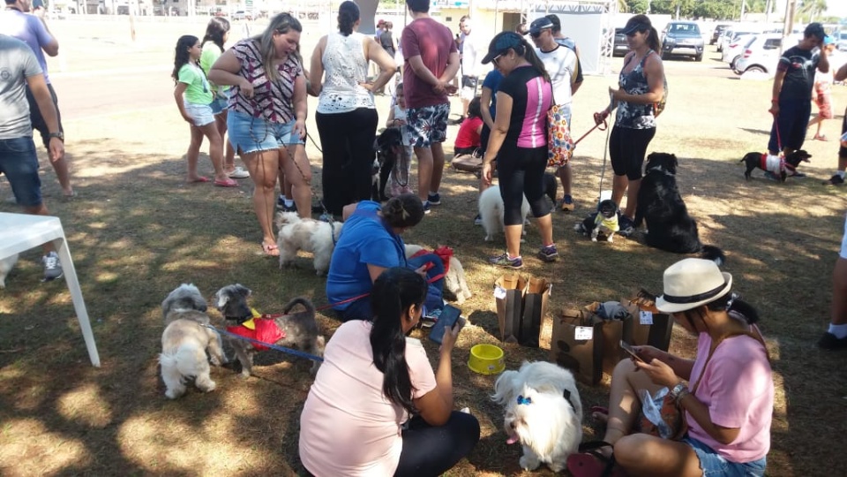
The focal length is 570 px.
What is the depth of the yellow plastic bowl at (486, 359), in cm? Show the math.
Opposite edges: (467, 362), (505, 362)
Physical size ~ 23.4 cm
Size in pixels = 505 - 467 = 38 px
Depth = focal length * physical size / size in pixels = 570 * 23.4 / 38 = 351.0 cm
